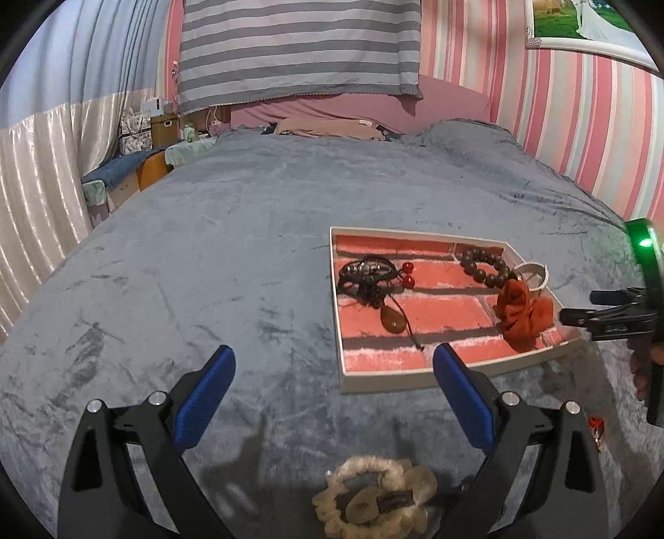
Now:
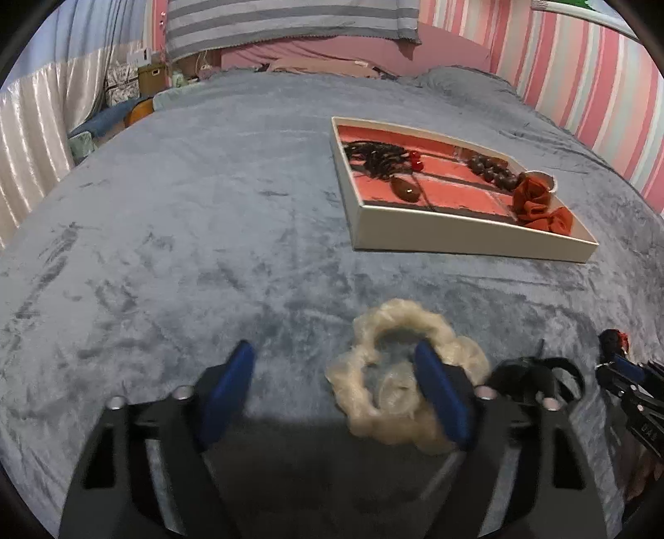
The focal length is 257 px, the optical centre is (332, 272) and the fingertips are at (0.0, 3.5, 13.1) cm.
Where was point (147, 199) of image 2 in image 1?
[163, 317]
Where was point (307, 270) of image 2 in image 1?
[303, 415]
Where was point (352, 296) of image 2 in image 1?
[335, 436]
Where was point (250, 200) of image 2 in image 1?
[255, 334]
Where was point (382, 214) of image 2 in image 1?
[362, 377]
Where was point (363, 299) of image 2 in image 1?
[344, 439]
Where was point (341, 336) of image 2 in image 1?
[325, 466]
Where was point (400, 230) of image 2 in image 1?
[378, 384]
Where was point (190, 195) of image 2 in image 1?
[201, 320]
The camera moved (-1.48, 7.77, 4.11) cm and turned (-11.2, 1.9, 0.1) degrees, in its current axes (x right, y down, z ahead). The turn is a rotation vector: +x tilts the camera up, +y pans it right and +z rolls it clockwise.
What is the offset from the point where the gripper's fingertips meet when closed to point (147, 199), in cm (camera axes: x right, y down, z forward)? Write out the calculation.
Same point in image 1: (163, 317)
Lens distortion: too large to triangulate
Depth ≈ 20.0 cm
Right of the camera ≈ -18.5 cm
Down from the camera ≈ -7.3 cm
Offset = (right, down, depth) − fingertips = (-18.5, -7.3, 20.0) − (0.0, 3.5, 13.1) = (-18.5, -10.8, 6.9) cm
Would the fingertips close on that exact spot? no
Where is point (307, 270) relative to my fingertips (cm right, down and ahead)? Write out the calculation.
Same point in image 1: (303, 415)
Lens distortion: too large to triangulate
Depth ≈ 15.8 cm
Right of the camera = (x − centre x) × depth / focal length = (307 − 332) × 15.8 / 257 = -1.5 cm
Down from the camera = (y − centre y) × depth / focal length = (270 − 272) × 15.8 / 257 = -0.1 cm
Offset = (right, down, depth) − fingertips = (-1.5, -0.1, 15.8) − (0.0, 3.5, 13.1) = (-1.5, -3.6, 2.7) cm
Would the fingertips close on that exact spot? no
